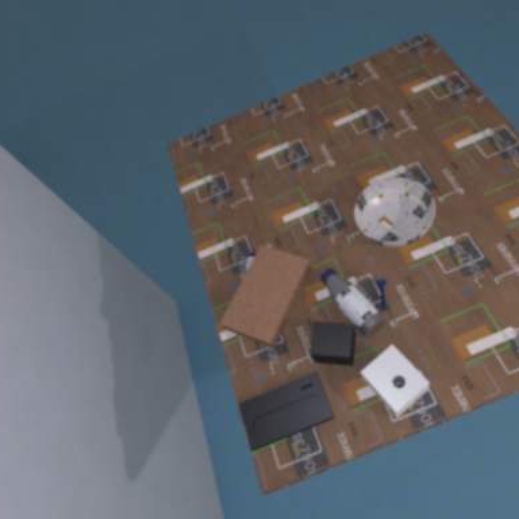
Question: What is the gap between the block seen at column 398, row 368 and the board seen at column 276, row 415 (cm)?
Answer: 6.6 cm

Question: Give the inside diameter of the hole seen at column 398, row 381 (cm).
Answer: 2.0 cm

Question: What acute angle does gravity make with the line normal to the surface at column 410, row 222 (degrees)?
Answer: 0°

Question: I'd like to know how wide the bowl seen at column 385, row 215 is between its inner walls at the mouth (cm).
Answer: 14.1 cm

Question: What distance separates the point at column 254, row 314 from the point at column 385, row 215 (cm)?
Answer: 31.5 cm

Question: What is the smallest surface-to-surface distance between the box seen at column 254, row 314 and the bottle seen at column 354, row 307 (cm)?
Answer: 3.2 cm

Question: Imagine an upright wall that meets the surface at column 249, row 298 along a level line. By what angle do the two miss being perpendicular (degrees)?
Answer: 0°

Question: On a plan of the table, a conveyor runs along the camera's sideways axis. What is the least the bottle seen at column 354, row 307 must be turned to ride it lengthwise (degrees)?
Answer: 57°

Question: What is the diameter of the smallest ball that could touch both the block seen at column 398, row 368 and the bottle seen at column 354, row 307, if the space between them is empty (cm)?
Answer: 4.4 cm

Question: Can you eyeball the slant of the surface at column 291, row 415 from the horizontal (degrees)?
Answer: 0°

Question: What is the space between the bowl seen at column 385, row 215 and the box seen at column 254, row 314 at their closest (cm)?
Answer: 10.8 cm

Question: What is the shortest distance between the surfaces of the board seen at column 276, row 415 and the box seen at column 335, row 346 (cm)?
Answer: 1.7 cm

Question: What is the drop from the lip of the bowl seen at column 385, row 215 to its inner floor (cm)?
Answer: 4.1 cm

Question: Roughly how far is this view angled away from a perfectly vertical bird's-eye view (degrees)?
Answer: 33°

